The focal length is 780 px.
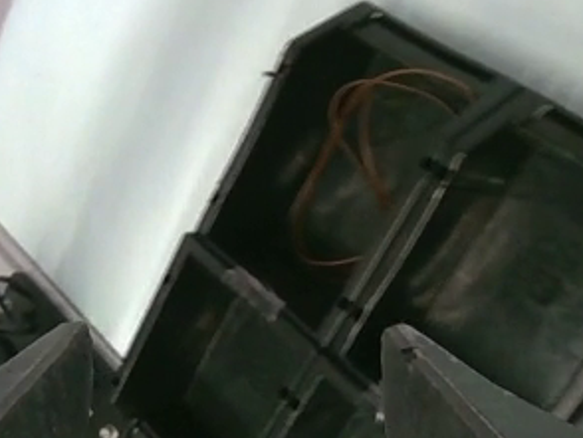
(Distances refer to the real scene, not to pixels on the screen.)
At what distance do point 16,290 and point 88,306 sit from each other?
79 millimetres

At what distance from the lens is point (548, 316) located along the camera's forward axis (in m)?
0.444

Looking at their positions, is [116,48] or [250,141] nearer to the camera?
[250,141]

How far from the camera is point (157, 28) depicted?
2.068 ft

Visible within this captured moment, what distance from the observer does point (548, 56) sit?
454 millimetres

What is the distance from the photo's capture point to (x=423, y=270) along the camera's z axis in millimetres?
451

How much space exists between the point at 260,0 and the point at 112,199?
210 mm

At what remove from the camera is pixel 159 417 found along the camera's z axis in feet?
1.892

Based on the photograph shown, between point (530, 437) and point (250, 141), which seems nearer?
point (530, 437)

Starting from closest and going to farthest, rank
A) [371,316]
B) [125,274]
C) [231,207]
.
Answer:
[371,316]
[231,207]
[125,274]

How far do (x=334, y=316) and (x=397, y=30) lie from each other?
17.6cm

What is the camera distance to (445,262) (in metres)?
0.467

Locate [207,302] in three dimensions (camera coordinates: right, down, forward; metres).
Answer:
(-0.059, 0.058, 0.539)

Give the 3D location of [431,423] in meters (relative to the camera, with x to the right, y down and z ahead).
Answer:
(0.020, 0.029, 0.112)

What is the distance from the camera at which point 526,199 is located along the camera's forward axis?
0.453m

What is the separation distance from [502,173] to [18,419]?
38.3cm

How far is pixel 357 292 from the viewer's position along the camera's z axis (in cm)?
42.6

